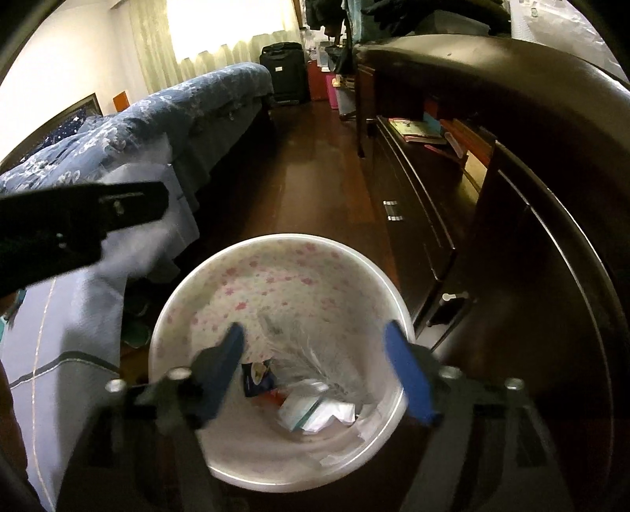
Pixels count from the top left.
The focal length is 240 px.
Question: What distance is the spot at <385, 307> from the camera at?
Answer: 18.4 centimetres

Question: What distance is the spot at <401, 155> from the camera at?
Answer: 47.0 centimetres

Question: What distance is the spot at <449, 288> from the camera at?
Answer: 29.8 centimetres

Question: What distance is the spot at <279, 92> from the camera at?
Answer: 202.3 centimetres

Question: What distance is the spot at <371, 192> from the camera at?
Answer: 97.5 centimetres

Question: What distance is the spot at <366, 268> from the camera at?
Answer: 19.3 centimetres

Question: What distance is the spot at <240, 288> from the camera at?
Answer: 25.7 centimetres

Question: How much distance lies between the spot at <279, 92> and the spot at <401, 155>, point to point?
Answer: 222.9 centimetres

